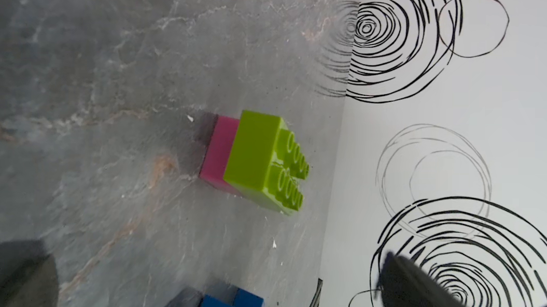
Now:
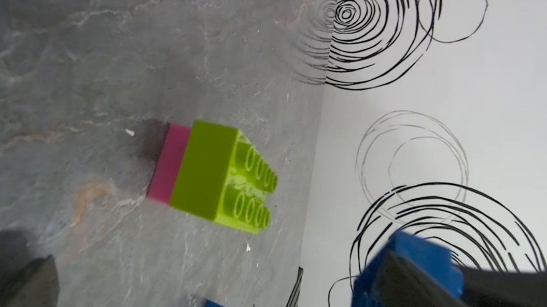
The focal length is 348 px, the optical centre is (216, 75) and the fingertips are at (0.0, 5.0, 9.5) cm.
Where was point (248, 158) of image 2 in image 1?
[289, 143]
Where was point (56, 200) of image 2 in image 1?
[141, 165]
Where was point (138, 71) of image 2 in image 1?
[198, 68]
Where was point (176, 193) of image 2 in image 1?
[228, 170]
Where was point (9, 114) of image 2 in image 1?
[118, 92]
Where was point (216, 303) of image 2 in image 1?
[246, 291]
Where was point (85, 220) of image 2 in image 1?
[158, 185]
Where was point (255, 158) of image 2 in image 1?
[294, 144]
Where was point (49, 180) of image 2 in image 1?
[138, 148]
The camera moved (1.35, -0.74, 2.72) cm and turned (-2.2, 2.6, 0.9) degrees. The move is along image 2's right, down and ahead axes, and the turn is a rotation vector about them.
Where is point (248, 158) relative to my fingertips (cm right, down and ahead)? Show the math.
In image 1: (289, 143)
Lens distortion: small
With the camera's turn undone = (289, 143) rotated by (2.2, -2.6, -0.9) degrees = (273, 128)
Disparity in y = 128 - 158 = -30 px
Pixels from centre = 128 - 75 = 53 px
Depth = (focal length * move down - pixels from centre * move ahead) / disparity = (348 * (-0.74) - 53 * 2.72) / (-30) = (-257.52 - 144.16) / (-30) = -401.68 / (-30) = 13.4 cm
Right of the camera: about 1.2 cm
Down from the camera: about 3.0 cm
From the fingertips = (right, down, depth) - fingertips = (1.2, 3.0, 13.4) - (0.0, 5.0, 9.5) = (1.2, -2.0, 3.9) cm
Between the fingers? no
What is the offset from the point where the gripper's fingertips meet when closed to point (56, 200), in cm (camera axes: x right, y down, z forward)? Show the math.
In image 1: (141, 165)
Lens distortion: small
With the camera's turn undone = (141, 165) rotated by (2.2, -2.6, -0.9) degrees = (126, 153)
Disparity in x = 126 - 56 = 70 px
Pixels from centre = 126 - 216 = -90 px
Depth = (focal length * move right - pixels from centre * move ahead) / disparity = (348 * 1.35 - (-90) * 2.72) / 70 = (469.8 - (-244.8)) / 70 = 714.6 / 70 = 10.2 cm
Right of the camera: about -4.7 cm
Down from the camera: about 3.4 cm
From the fingertips = (right, down, depth) - fingertips = (-4.7, 3.4, 10.2) - (0.0, 5.0, 9.5) = (-4.7, -1.6, 0.7) cm
Between the fingers? maybe
